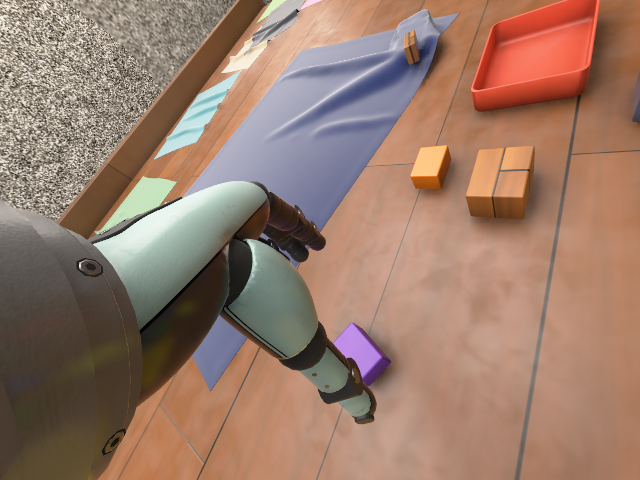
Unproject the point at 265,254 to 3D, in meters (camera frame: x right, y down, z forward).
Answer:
(-0.018, 0.005, 0.092)

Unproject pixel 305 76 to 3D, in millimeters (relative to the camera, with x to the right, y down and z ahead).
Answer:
(-38, -434, 735)

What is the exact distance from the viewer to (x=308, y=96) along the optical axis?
0.67 m

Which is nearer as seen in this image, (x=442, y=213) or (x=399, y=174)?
(x=442, y=213)

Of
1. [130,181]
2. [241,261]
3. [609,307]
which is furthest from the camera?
[130,181]

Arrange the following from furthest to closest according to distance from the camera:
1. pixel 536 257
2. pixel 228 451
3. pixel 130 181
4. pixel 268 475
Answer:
pixel 130 181 > pixel 228 451 > pixel 268 475 > pixel 536 257

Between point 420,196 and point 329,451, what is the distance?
296mm

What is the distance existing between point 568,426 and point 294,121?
63.4 centimetres

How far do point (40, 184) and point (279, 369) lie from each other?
5.684 ft

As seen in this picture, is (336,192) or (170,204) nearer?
(170,204)

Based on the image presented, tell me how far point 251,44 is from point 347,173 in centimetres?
116.7

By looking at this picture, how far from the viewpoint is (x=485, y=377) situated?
22.8 centimetres

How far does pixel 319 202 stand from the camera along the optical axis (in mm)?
451

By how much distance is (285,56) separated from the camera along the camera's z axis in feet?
3.00

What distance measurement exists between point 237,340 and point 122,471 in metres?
0.24

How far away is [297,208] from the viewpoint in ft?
0.60

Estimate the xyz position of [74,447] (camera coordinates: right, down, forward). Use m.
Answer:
(-0.033, 0.028, 0.037)

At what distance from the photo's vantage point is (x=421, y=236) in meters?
0.32

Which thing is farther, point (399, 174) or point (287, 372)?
point (399, 174)

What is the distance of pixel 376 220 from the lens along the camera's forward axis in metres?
0.37

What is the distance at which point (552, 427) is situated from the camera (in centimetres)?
19.5

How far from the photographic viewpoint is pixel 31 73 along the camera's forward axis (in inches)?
51.06

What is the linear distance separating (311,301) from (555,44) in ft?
1.57
